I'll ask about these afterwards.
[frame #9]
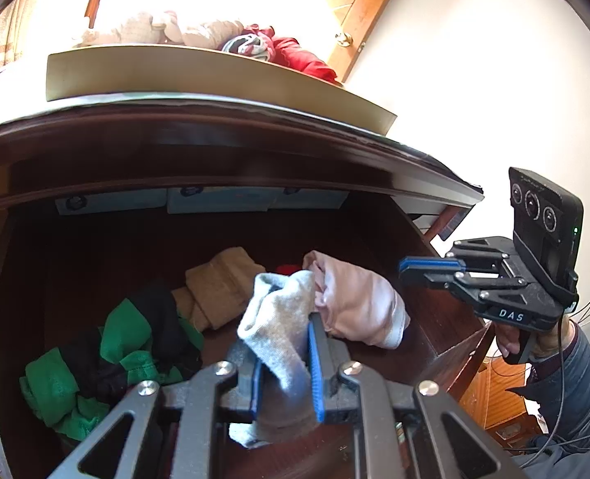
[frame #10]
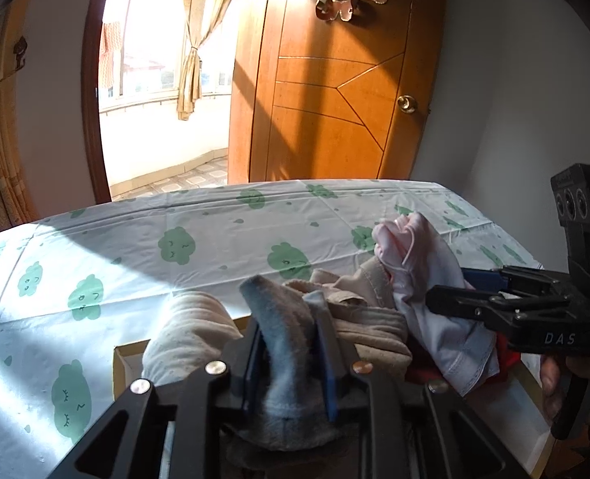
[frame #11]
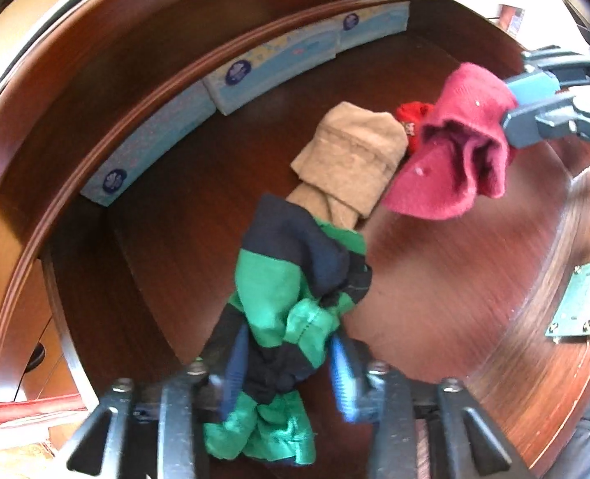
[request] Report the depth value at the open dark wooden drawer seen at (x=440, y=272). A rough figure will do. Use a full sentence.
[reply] The camera's distance to the open dark wooden drawer seen at (x=440, y=272) comes out to 144 mm.
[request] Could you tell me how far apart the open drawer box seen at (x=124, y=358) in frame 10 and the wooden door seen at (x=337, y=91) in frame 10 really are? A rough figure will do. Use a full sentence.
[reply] The actual distance between the open drawer box seen at (x=124, y=358) in frame 10 and the wooden door seen at (x=337, y=91) in frame 10 is close to 1009 mm.
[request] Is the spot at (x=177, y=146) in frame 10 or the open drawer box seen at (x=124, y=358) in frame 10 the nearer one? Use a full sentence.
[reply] Between the spot at (x=177, y=146) in frame 10 and the open drawer box seen at (x=124, y=358) in frame 10, the lens is nearest to the open drawer box seen at (x=124, y=358) in frame 10.
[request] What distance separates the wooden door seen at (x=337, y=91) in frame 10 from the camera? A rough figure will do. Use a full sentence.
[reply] The z-distance from the camera to the wooden door seen at (x=337, y=91) in frame 10 is 846 mm.
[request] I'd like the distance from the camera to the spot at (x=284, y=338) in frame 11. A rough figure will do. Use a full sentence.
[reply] The photo places the spot at (x=284, y=338) in frame 11 at a depth of 96 mm.
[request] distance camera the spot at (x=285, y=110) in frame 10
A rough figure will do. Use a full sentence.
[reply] The spot at (x=285, y=110) in frame 10 has a depth from the camera of 1019 mm.
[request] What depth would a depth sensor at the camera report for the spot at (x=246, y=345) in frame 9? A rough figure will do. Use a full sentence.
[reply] The depth at the spot at (x=246, y=345) in frame 9 is 98 mm.
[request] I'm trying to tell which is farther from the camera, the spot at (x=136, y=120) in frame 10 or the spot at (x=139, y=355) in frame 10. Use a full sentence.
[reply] Measured from the camera, the farther of the spot at (x=136, y=120) in frame 10 and the spot at (x=139, y=355) in frame 10 is the spot at (x=136, y=120) in frame 10.
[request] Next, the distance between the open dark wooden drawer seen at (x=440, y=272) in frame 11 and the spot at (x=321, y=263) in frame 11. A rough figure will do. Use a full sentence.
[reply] As the crow flies, the open dark wooden drawer seen at (x=440, y=272) in frame 11 to the spot at (x=321, y=263) in frame 11 is 93 mm.
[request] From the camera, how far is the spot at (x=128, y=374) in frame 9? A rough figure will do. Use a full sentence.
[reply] From the lens, the spot at (x=128, y=374) in frame 9 is about 125 mm away.
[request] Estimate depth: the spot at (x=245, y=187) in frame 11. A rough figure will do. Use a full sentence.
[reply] The camera's distance to the spot at (x=245, y=187) in frame 11 comes out to 170 mm.
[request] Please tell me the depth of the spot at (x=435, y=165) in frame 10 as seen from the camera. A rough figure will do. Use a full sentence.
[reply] Judging by eye, the spot at (x=435, y=165) in frame 10 is 786 mm from the camera.
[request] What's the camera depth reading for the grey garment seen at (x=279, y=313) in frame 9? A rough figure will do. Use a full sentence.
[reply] Looking through the camera, the grey garment seen at (x=279, y=313) in frame 9 is about 104 mm away.
